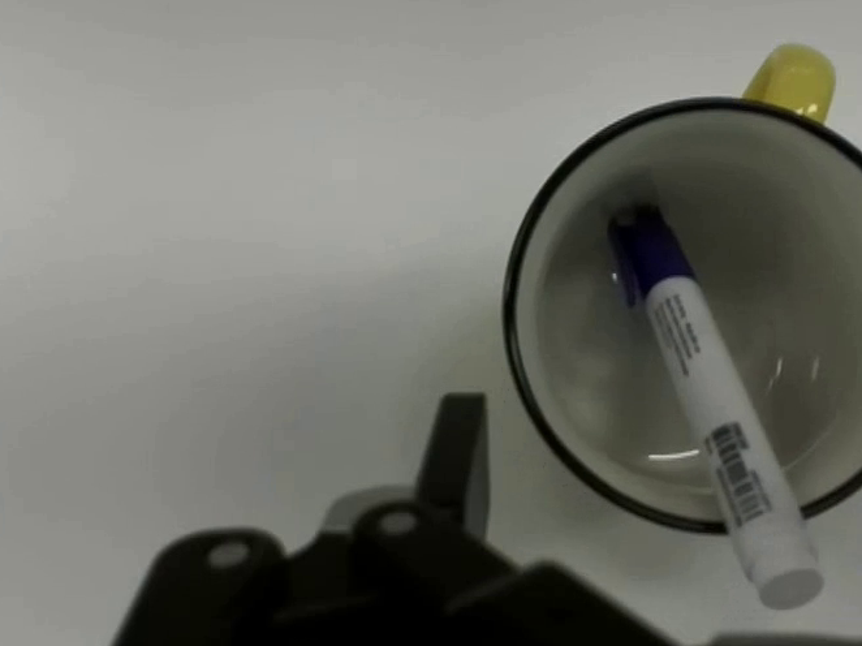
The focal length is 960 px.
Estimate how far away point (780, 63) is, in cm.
23.4
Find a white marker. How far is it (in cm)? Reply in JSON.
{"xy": [753, 489], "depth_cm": 18.9}
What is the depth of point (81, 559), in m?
0.272
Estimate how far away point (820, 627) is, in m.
0.289
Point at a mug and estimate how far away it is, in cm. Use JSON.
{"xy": [788, 215], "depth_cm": 24.3}
